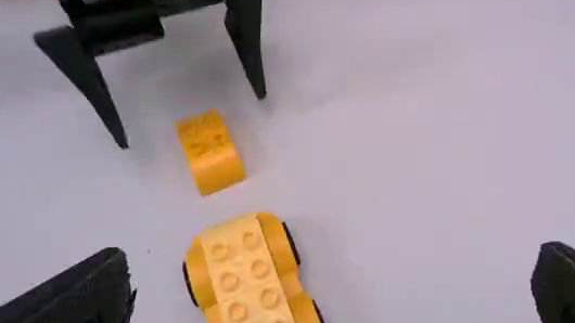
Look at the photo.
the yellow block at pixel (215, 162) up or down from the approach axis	Down.
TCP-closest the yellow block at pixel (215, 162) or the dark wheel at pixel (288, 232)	The dark wheel.
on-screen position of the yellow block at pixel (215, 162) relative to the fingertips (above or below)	Above.
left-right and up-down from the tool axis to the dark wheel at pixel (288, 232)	1.0 inches to the left; 3.8 inches down.
